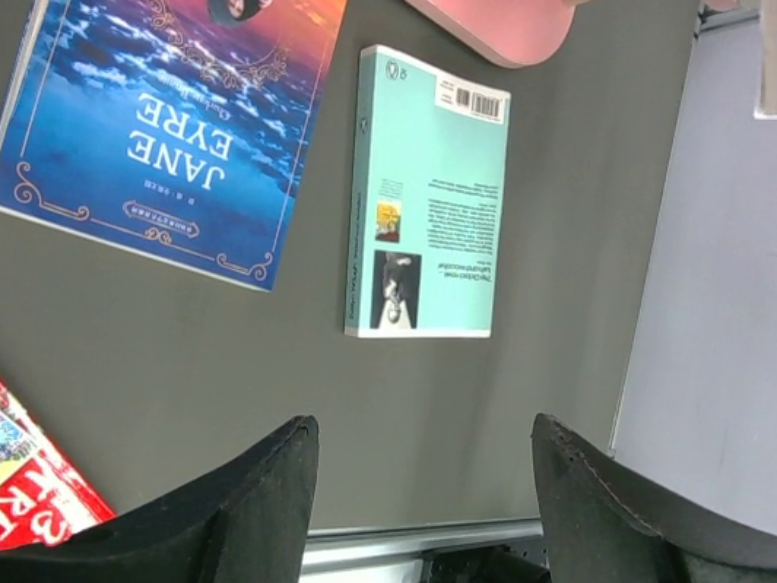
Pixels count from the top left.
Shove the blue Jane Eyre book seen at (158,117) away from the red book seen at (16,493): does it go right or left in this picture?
Right.

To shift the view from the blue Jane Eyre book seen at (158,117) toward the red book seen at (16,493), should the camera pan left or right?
Left.

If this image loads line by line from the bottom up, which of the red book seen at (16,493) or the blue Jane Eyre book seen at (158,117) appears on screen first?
The red book.

